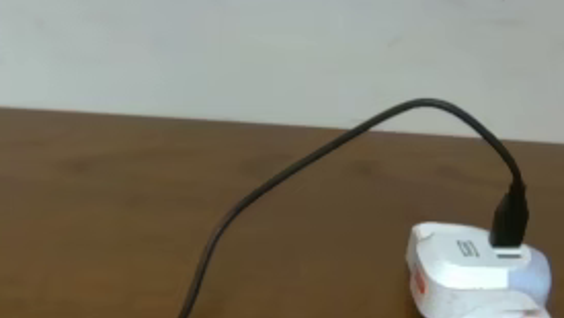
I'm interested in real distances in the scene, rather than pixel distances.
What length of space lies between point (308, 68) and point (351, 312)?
28.1 cm

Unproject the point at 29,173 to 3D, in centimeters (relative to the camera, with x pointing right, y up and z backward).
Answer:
(-19.0, -1.2, -50.9)

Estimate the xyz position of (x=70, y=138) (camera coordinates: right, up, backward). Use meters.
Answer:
(-0.176, 0.016, -0.567)

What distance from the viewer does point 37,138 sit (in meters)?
0.562

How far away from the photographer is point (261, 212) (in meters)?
0.480

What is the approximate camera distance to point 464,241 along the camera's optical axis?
0.347m

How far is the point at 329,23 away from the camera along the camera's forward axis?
590 mm

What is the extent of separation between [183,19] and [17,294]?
0.292 m

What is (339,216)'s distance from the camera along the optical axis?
481 mm

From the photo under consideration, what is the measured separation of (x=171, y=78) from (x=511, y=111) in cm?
31.6

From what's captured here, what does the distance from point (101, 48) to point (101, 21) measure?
0.023 meters

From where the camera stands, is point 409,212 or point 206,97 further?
point 206,97

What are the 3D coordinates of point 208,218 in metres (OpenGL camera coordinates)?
(-0.051, -0.042, -0.465)

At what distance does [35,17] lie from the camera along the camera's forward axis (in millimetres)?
581

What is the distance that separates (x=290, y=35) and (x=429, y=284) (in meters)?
0.317

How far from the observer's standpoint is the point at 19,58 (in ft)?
1.949

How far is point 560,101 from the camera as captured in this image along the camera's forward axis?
2.048 feet

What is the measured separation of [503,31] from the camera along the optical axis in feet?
1.957

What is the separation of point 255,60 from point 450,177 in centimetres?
19.8
